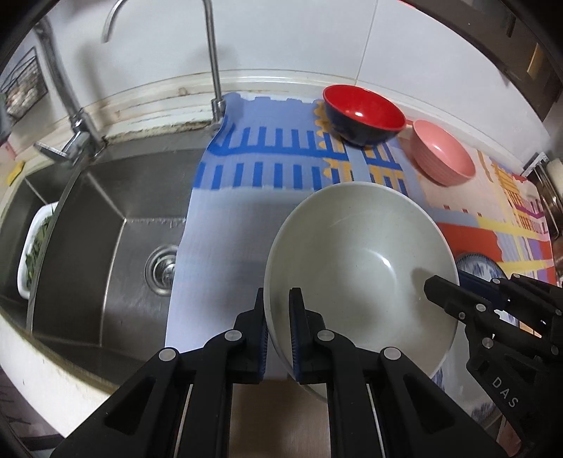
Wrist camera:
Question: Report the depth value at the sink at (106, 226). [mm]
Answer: about 367 mm

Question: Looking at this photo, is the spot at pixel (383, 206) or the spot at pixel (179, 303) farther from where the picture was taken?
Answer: the spot at pixel (179, 303)

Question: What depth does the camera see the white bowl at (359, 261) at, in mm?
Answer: about 158 mm

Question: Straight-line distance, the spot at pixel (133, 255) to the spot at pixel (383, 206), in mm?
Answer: about 480 mm

